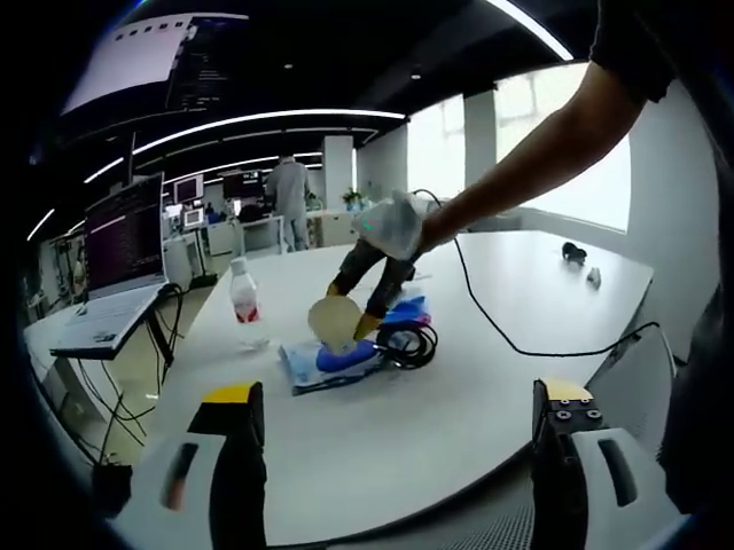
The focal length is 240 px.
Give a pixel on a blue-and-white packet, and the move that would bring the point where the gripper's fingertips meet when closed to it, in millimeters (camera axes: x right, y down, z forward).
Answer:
[327,364], offset (-100, 83, 244)

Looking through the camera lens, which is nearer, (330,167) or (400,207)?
(400,207)

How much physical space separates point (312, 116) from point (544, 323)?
526.4 cm

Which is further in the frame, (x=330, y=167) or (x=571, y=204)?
(x=330, y=167)

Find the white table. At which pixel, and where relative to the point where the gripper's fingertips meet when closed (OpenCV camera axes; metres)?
(506, 378), offset (0.186, 0.103, 0.210)

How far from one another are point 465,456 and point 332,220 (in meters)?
3.370

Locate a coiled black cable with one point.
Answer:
(407, 343)

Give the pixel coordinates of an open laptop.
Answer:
(118, 264)

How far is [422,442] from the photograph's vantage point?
242 mm

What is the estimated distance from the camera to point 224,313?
21.35 inches

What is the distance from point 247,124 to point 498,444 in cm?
555.7

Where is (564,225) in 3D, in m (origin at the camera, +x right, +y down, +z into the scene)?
(1.766, -0.583, 1.957)

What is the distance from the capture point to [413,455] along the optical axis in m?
0.226

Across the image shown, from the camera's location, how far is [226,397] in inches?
3.11

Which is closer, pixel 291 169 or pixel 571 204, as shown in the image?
pixel 571 204

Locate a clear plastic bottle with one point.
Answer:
(246, 304)

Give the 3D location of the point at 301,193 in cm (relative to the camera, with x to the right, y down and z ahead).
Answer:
(-101.9, -101.5, 249.1)

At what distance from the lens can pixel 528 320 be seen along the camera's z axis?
0.495 meters

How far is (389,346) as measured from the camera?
0.393 metres

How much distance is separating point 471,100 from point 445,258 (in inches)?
120.79

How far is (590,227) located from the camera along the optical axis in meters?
1.692

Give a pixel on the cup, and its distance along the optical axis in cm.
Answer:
[335,322], 31.8 cm

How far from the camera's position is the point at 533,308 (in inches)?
21.36
